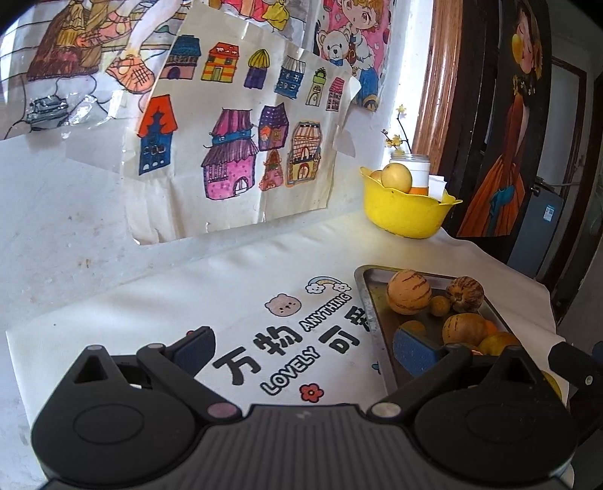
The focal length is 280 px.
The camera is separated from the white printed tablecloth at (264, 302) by 29.1 cm.
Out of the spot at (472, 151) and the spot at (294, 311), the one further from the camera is the spot at (472, 151).
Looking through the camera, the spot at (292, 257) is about 38.9 cm away.
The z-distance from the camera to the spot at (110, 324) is 21.0 cm.
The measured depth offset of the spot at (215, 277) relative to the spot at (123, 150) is 10.0 cm.
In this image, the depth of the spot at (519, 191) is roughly 100.1 cm.
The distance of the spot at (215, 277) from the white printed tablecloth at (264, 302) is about 6.8 cm.
